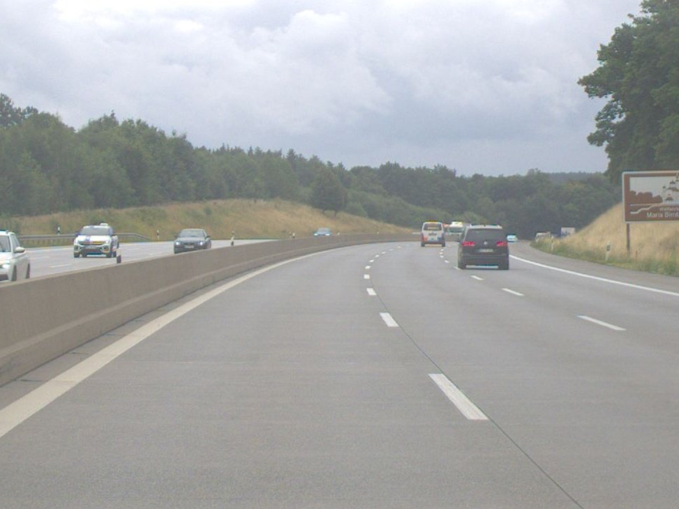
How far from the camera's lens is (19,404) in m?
20.1

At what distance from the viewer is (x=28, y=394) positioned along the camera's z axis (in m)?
21.1

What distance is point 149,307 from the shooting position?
3855 centimetres

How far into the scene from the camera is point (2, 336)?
21.8 metres

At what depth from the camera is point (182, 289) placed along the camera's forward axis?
45.3 meters

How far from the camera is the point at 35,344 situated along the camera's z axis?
78.6ft
